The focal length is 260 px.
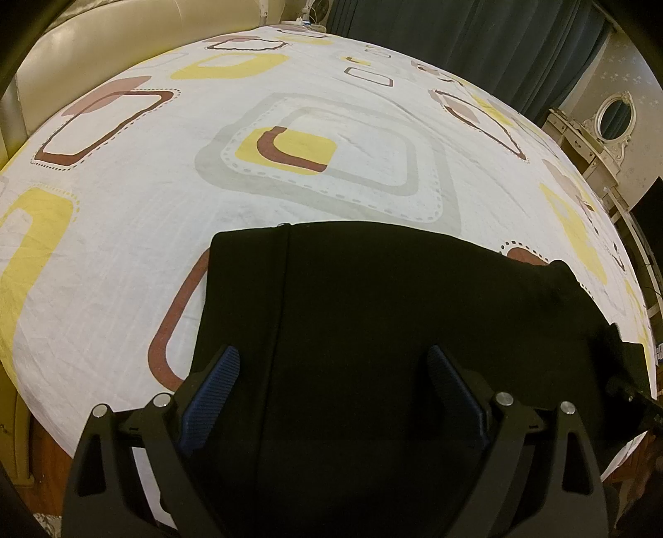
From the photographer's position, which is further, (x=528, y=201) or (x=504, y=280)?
(x=528, y=201)

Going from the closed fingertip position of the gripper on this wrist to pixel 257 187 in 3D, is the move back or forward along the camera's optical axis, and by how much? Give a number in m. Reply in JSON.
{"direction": "forward", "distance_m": 0.042}

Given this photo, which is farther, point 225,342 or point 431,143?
point 431,143

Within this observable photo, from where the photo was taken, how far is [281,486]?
7.2 centimetres

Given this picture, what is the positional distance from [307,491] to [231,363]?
6.2cm

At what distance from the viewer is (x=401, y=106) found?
330mm

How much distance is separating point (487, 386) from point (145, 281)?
17.6 cm

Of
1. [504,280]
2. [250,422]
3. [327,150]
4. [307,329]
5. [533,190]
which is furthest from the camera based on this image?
[533,190]

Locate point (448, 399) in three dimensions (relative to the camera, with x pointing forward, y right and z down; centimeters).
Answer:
(8.7, 4.6, 4.8)

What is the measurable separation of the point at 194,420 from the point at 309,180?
0.578 feet

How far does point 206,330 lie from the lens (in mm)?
112

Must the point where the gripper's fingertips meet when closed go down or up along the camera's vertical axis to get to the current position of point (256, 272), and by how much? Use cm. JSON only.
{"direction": "up", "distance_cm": 3.8}

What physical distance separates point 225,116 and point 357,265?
238 millimetres

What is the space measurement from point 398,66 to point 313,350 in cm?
89.8

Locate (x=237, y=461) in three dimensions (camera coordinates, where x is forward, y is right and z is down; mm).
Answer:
(77, -38, 73)

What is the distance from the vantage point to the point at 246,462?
7.8cm

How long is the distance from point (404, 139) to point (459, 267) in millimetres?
202

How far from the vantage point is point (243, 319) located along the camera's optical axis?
0.115 metres

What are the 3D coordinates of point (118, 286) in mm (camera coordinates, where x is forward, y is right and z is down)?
(112, -130, 4)

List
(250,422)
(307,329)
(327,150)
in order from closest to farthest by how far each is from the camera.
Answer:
(250,422) → (307,329) → (327,150)

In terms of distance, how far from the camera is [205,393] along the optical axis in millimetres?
74

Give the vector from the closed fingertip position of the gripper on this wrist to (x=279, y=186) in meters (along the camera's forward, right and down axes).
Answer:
(0.047, -0.041, -0.104)

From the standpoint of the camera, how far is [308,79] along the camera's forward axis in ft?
1.075

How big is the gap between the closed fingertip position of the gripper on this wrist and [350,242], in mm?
56

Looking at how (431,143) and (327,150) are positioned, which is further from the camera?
(431,143)

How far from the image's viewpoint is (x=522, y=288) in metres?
0.148

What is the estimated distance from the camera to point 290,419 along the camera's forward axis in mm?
95
